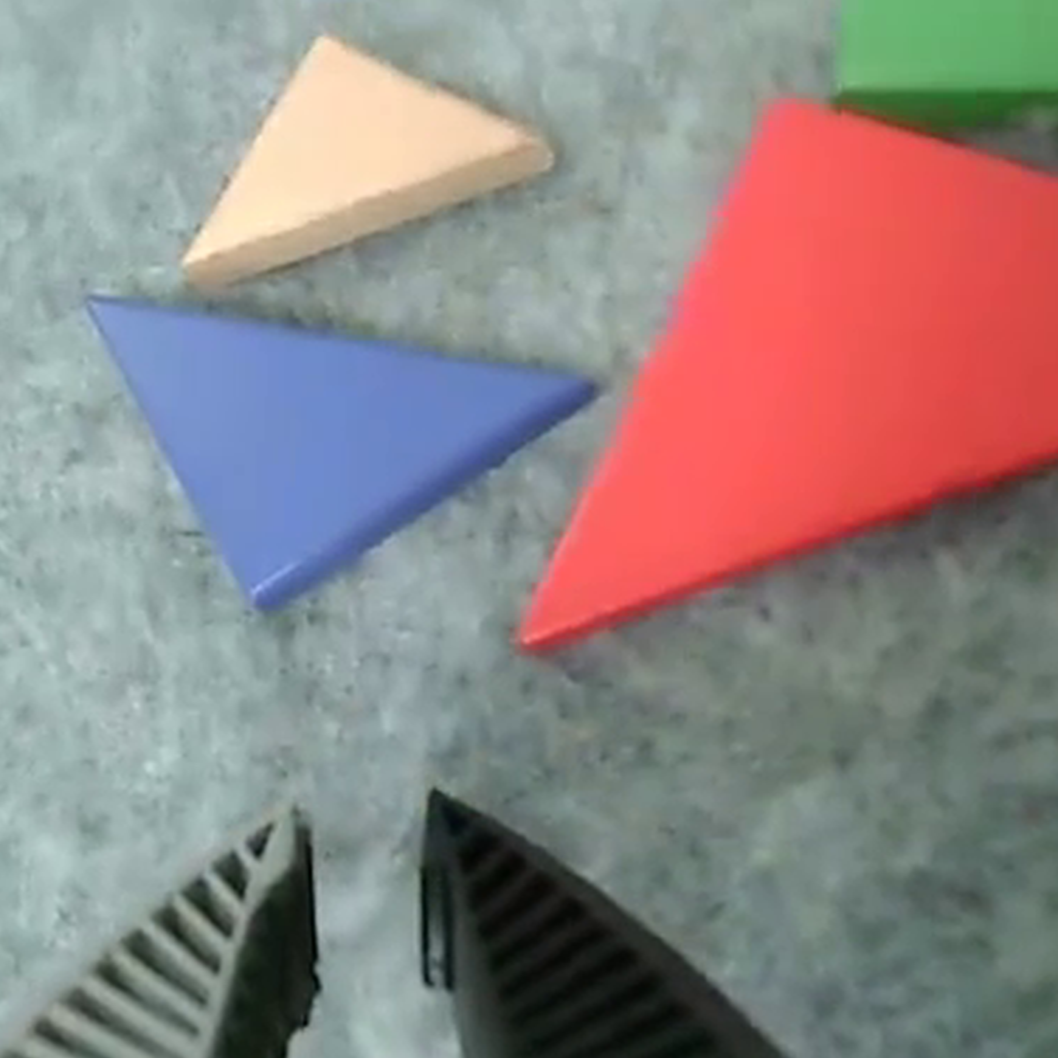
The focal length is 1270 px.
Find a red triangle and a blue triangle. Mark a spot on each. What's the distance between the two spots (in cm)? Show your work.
Red triangle: pixel (915, 330), depth ≈ 13.7 cm
Blue triangle: pixel (310, 426), depth ≈ 15.8 cm
Gap across the image ≈ 6.7 cm
Depth gap = 15.8 − 13.7 = 2.1 cm
Straight-line distance = √(gap across the image² + depth gap²) = √(6.7² + 2.1²) = 7.0 cm
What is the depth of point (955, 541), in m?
0.14
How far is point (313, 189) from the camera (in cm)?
16.2
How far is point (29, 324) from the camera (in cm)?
18.0
